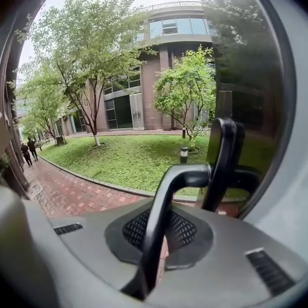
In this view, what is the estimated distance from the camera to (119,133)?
5.70m

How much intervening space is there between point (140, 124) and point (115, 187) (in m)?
5.47

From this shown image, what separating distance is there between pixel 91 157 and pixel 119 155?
1.09 m

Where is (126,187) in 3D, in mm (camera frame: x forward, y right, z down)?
(1577, -504, 609)

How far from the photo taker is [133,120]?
20.770 feet

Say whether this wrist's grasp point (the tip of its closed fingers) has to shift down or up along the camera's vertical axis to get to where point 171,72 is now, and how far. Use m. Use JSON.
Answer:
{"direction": "up", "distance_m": 2.164}

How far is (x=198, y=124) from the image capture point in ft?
7.38

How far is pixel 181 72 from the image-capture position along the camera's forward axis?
56.98 inches

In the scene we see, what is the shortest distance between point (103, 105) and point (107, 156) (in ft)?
18.63

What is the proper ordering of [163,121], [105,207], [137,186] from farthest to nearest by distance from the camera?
[163,121], [137,186], [105,207]

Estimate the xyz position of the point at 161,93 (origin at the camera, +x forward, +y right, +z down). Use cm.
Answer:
(213.0, 18.2, -159.9)

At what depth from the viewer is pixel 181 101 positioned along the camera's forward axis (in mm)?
1656

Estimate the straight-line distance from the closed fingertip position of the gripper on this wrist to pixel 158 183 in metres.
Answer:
1.57

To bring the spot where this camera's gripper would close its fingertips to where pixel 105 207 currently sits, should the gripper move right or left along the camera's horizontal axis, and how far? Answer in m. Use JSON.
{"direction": "left", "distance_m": 0.783}

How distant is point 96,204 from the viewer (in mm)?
1275

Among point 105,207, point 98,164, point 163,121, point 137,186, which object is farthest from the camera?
point 163,121

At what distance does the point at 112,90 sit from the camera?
5.61m

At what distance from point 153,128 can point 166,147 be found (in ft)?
11.14

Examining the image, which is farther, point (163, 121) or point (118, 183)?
point (163, 121)

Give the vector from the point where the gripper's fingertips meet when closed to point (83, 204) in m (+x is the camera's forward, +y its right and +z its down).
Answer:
(1.143, -1.240, 0.834)

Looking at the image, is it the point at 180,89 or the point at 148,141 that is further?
the point at 148,141

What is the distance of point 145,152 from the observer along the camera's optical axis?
9.285ft

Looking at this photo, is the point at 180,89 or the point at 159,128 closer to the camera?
the point at 180,89

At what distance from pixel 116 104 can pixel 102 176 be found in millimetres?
6151

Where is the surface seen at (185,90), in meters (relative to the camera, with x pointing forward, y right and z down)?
(1.606, 0.642, -1.354)

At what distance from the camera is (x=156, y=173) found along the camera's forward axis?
6.167 ft

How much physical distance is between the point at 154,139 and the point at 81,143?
4.60 m
